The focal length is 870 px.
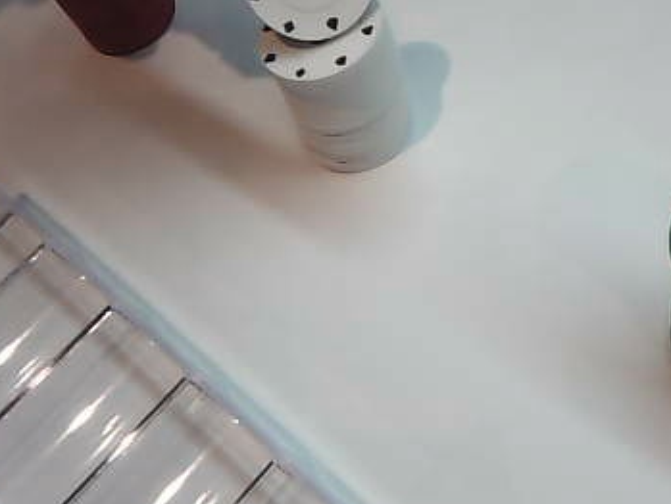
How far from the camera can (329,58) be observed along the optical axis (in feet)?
0.830

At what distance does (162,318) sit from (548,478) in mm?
137

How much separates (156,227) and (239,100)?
57 millimetres

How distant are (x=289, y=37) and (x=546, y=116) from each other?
8.8cm

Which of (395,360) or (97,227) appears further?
(97,227)

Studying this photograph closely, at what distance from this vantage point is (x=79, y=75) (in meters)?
0.366

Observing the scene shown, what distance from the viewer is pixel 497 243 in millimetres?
265

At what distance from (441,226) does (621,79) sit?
77 millimetres

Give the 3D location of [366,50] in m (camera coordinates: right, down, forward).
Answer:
(0.009, -0.057, 0.250)

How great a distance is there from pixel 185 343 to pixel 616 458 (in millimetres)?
139

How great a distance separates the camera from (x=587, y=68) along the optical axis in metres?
0.286

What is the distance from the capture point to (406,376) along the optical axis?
254 millimetres

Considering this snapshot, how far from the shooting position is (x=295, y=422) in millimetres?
259

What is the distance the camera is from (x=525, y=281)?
0.256 metres

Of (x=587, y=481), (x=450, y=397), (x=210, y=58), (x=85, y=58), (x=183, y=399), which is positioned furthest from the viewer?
(x=85, y=58)

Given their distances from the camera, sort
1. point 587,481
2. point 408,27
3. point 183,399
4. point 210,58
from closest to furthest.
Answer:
point 587,481
point 183,399
point 408,27
point 210,58

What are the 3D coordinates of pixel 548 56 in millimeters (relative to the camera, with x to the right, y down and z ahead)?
(72, -66, 293)

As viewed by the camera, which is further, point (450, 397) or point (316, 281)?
point (316, 281)

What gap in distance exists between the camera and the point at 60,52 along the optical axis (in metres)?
0.378

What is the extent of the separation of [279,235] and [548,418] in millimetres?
110

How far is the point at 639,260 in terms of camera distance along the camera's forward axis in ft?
0.810

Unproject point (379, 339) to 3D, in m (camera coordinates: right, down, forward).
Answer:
(0.013, 0.026, 0.263)

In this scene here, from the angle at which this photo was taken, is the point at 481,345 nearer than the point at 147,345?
Yes
